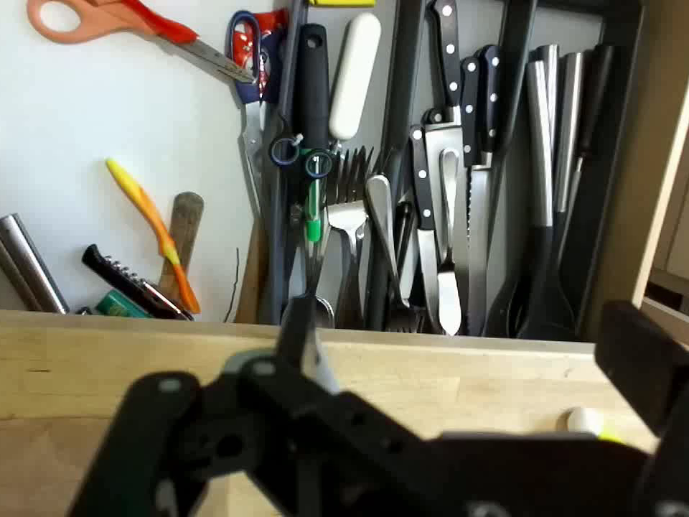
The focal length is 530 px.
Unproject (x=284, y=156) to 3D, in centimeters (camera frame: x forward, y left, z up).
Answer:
(46.3, 5.2, 9.0)

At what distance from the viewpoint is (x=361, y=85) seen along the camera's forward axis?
0.483m

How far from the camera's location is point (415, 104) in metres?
0.507

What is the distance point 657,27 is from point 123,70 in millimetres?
493

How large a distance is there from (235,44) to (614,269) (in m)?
0.425

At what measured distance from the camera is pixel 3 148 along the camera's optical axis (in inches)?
18.44

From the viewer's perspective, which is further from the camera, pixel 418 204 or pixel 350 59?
pixel 418 204

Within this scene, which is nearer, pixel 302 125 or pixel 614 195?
pixel 302 125

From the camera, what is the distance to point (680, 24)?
1.559 feet

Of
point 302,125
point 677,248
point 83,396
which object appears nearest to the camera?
point 83,396

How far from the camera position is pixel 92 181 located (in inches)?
19.23

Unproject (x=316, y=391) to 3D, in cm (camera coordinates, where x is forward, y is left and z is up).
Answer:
(10.3, 0.5, -2.6)

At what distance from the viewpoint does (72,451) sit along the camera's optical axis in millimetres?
349

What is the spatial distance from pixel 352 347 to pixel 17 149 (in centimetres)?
34.7

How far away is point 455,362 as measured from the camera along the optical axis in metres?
0.389

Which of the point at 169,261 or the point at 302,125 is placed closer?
the point at 302,125

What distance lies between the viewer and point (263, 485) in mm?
113

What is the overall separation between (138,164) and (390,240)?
0.251 m

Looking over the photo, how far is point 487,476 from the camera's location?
0.080 metres

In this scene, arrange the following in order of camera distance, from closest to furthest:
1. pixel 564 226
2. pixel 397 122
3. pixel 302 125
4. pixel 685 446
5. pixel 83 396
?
pixel 685 446 < pixel 83 396 < pixel 302 125 < pixel 397 122 < pixel 564 226

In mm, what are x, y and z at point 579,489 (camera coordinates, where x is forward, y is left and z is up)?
(83, -37, -37)

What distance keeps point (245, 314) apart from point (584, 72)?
1.381 feet

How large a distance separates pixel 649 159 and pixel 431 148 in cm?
20.6
